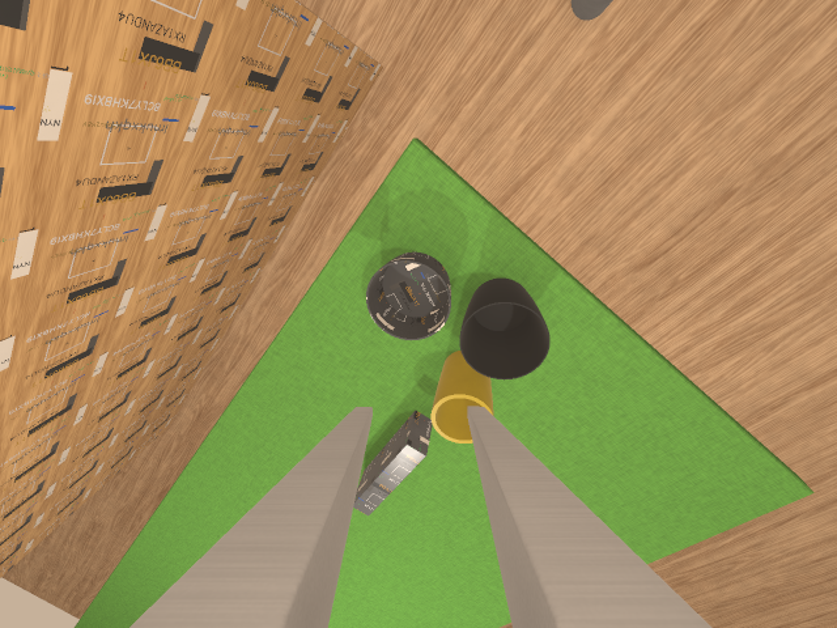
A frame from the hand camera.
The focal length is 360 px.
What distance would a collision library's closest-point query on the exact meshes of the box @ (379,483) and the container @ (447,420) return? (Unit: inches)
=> 2.6 inches
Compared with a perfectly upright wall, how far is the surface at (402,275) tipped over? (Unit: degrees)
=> 90°
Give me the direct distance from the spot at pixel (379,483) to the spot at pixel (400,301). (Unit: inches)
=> 9.8 inches
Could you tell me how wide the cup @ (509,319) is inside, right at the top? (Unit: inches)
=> 3.2 inches
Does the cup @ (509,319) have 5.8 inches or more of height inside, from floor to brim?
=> No
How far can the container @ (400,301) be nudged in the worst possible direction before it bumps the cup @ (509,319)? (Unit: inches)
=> 0.6 inches
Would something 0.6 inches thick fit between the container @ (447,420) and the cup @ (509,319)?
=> Yes
